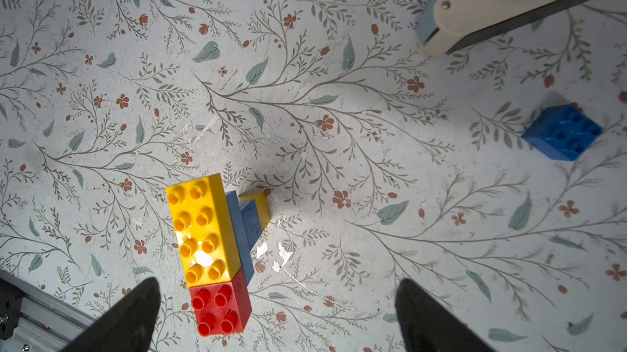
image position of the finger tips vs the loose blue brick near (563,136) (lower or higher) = lower
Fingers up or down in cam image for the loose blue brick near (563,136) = up
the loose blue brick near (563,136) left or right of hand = right
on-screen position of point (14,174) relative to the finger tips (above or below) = above
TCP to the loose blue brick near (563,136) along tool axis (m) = 0.12
